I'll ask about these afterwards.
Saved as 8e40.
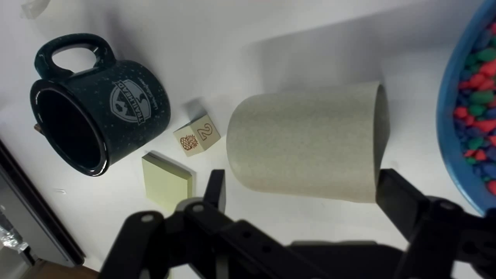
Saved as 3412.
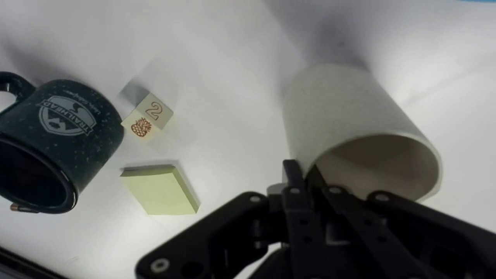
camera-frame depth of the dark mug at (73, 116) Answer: 25.6 centimetres.
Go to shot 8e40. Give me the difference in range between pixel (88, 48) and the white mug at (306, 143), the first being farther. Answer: 13.3 centimetres.
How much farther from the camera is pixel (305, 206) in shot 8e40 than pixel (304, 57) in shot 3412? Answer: 7.4 centimetres.
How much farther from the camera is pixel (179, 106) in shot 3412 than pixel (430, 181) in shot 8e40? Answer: 5.9 centimetres.
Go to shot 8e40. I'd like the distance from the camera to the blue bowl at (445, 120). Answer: 14.1 centimetres.
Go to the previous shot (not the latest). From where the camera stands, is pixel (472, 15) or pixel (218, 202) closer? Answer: Pixel (218, 202).
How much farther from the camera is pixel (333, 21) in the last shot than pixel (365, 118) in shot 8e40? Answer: 5.0 centimetres.
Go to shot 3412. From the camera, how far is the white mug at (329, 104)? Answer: 16.7 centimetres.
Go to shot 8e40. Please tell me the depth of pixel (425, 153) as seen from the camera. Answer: 21.2 centimetres.
